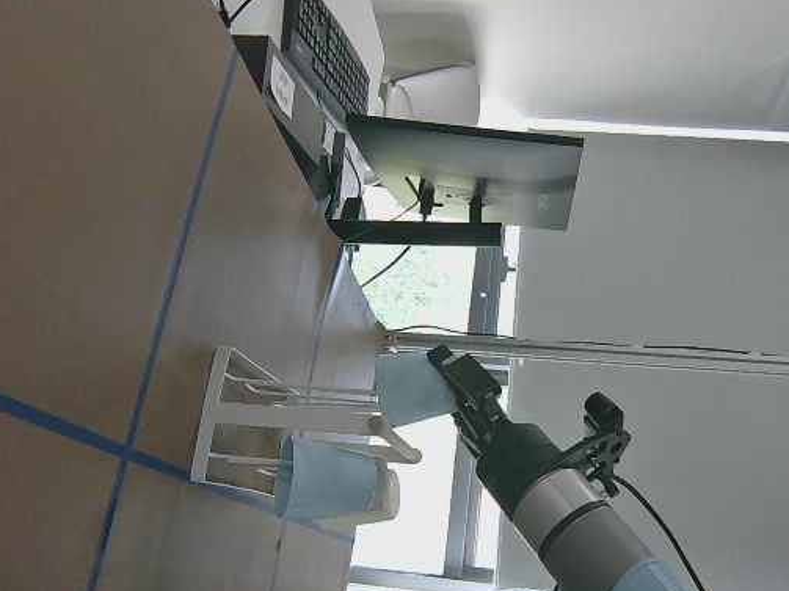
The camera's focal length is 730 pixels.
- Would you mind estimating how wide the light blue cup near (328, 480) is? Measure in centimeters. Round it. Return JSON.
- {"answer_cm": 7}
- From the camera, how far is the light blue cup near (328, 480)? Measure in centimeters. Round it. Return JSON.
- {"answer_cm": 67}
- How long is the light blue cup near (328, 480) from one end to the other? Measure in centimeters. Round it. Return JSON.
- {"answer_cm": 10}
